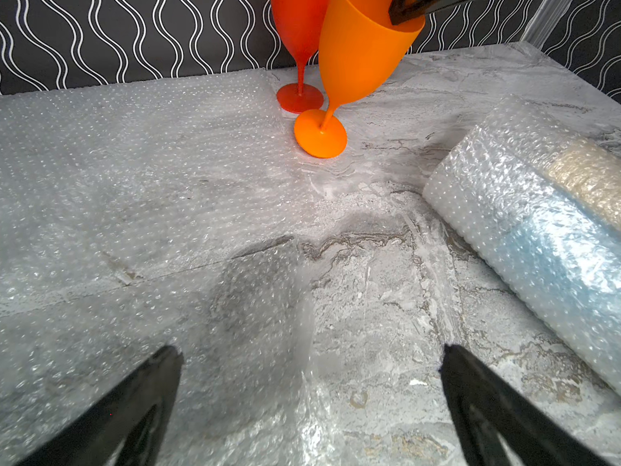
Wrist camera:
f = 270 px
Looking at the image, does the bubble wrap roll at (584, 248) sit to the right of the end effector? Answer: yes
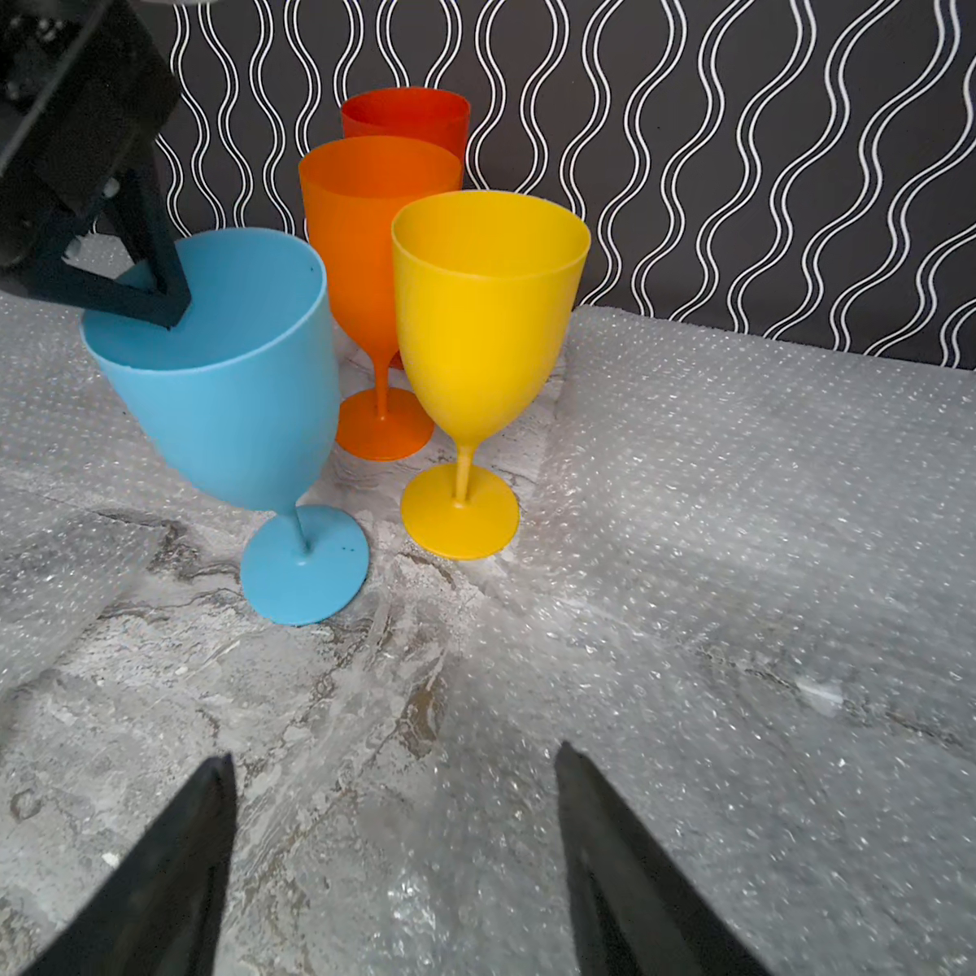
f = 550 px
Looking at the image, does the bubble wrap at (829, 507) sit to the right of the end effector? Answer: yes
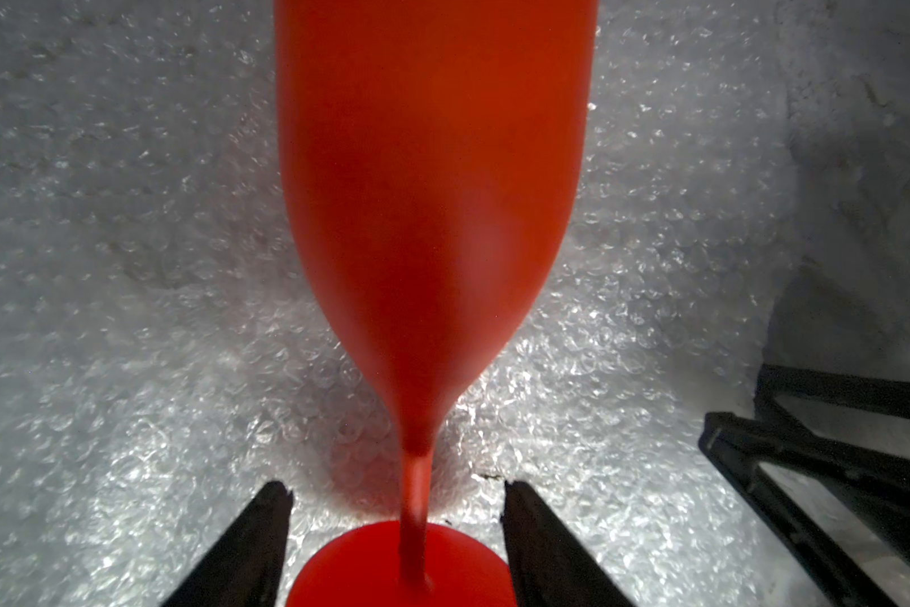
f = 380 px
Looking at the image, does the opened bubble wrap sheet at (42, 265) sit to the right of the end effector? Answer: no
